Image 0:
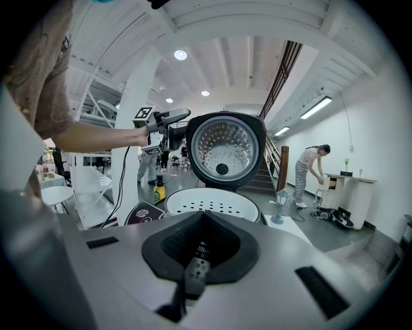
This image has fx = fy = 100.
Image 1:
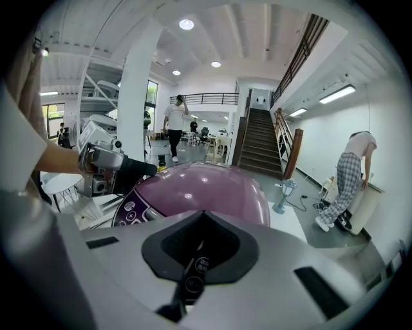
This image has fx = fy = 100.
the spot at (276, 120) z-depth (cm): 325
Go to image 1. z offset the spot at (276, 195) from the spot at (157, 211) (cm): 130
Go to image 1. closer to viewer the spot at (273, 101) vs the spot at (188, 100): spot at (273, 101)
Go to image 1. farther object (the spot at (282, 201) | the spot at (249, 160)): spot at (249, 160)
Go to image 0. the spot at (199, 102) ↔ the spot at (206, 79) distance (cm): 190
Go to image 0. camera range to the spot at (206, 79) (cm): 533
